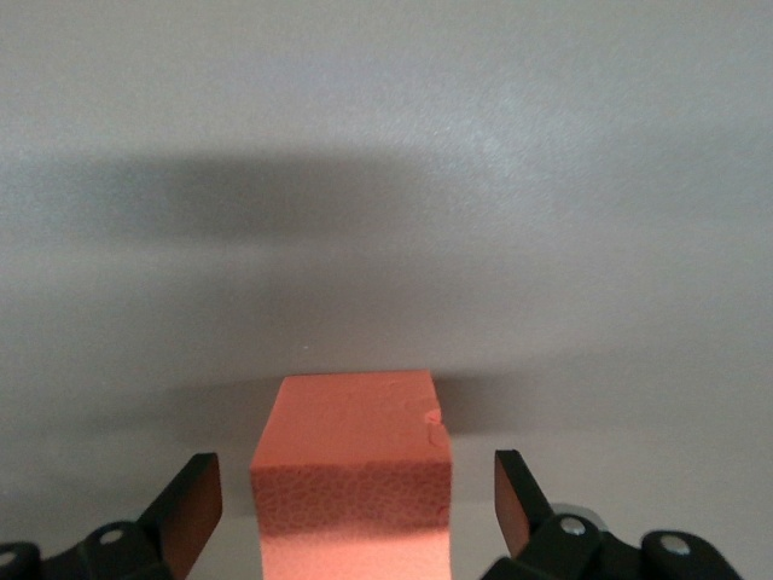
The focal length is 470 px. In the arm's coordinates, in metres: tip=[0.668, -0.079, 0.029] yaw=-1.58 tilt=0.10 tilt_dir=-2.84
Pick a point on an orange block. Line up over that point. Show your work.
Orange block: at (352, 464)
Spot straight below the gripper: (358, 462)
Offset right in the picture ≈ 0.000 m
Offset up in the picture ≈ 0.018 m
Picture right, in the arm's axes = (cos(yaw), sin(yaw)) = (cos(-1.58), sin(-1.58)) = (-0.009, -1.000)
Picture up, in the arm's axes = (-sin(yaw), cos(yaw)) = (1.000, -0.009)
Move = offset right · picture right + offset up · picture up = 0.000 · (-0.009, -1.000) + 0.018 · (1.000, -0.009) = (0.018, 0.000) m
Goal = tip + move = (0.668, -0.079) + (0.018, 0.000) = (0.686, -0.079) m
Length of the move = √(0.018² + 0.000²) = 0.018 m
Lined up to begin with (within 0.02 m)? 0.018 < 0.02, so yes
